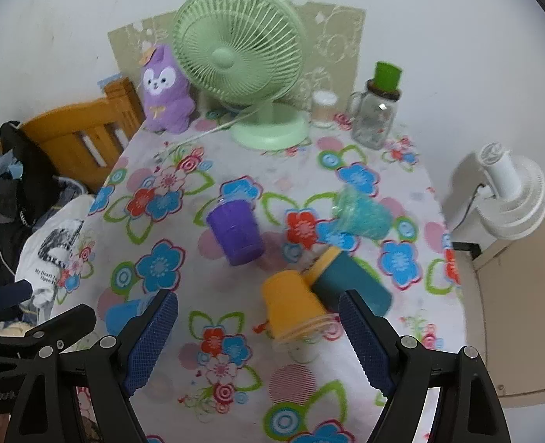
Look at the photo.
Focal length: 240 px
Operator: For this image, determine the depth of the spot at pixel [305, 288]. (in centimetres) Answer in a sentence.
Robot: The spot at pixel [305, 288] has a depth from the camera of 26.8 centimetres.
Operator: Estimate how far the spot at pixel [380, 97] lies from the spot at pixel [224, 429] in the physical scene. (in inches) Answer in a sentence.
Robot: In the real scene, the spot at pixel [224, 429] and the spot at pixel [380, 97] are separated by 22.9 inches, point to point.
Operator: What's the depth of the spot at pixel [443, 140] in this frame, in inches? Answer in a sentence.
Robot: From the lens, the spot at pixel [443, 140] is about 22.3 inches away.
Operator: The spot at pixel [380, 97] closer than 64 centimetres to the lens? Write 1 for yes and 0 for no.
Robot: 1
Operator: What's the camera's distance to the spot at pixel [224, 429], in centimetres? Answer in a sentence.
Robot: The spot at pixel [224, 429] is at a depth of 21.1 centimetres.
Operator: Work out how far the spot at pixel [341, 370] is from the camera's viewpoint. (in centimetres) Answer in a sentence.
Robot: From where the picture was taken, the spot at pixel [341, 370] is about 25.6 centimetres away.
